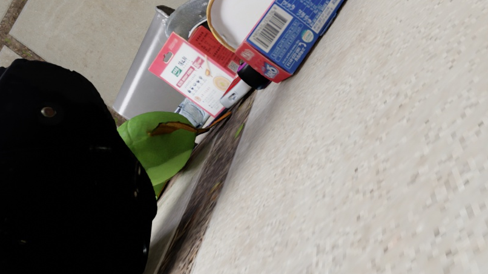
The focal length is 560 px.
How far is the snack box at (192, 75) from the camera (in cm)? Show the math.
Opposite edges: (154, 59), (225, 107)
Actual size ≈ 12.5 cm
Size in pixels = √((225 − 154)² + (107 − 59)²) = 86 px
Depth = focal length × actual size ÷ size in pixels = 560 × 12.5 ÷ 86 = 81.4 cm
